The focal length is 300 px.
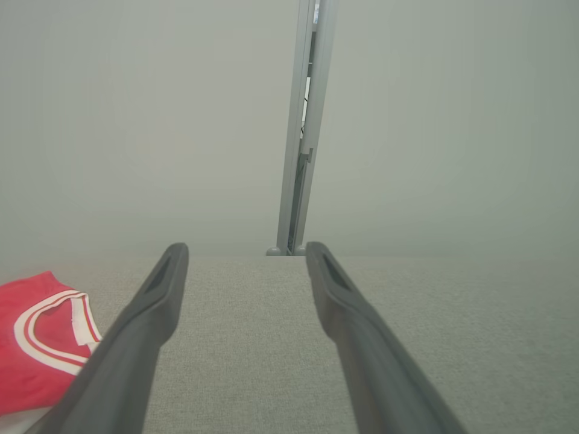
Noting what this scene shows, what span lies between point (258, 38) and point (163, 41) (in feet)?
0.627

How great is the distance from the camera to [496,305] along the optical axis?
420 mm

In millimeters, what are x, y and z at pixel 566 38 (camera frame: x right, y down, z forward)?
(618, -400, 711)

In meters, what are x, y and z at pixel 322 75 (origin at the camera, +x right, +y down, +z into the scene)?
(0.071, -0.307, 0.666)

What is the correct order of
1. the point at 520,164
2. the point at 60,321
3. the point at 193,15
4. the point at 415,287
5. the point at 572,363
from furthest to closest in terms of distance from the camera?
the point at 520,164, the point at 193,15, the point at 415,287, the point at 572,363, the point at 60,321

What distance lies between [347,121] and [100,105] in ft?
1.787

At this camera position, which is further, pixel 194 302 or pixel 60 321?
pixel 194 302

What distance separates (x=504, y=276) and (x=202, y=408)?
0.516m

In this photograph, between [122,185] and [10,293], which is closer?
[10,293]

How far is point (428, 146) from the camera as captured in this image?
76.2 cm

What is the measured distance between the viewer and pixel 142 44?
0.565 metres

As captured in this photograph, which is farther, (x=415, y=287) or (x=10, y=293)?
(x=415, y=287)

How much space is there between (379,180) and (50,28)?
0.782 metres

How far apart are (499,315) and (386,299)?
0.144 metres

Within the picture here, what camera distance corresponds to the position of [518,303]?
1.433 ft

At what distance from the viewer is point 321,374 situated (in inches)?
10.75

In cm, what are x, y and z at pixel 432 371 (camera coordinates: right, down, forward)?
(13.8, 15.0, 29.4)

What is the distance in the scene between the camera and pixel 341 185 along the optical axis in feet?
2.520

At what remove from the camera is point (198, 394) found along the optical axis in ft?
0.773

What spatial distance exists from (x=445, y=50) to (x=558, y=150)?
41.5 cm

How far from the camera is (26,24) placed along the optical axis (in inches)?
19.99

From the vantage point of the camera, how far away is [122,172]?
0.644m

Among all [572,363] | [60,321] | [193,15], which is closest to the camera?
[60,321]
